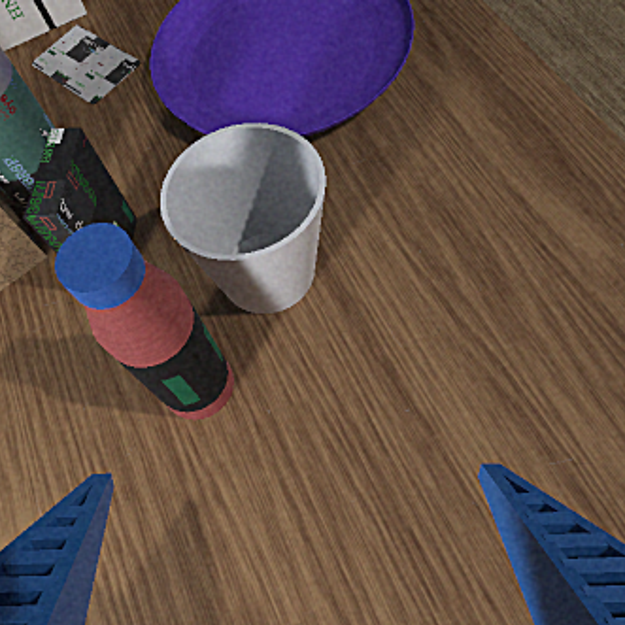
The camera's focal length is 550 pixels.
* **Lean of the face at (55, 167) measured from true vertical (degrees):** 90 deg
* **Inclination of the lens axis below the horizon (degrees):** 62 deg
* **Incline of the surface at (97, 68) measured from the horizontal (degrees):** 0 deg
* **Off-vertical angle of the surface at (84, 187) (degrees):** 0 deg
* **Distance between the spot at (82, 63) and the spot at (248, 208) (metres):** 0.24m
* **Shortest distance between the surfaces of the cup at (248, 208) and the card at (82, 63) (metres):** 0.18m
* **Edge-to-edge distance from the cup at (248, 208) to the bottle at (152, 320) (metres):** 0.02m
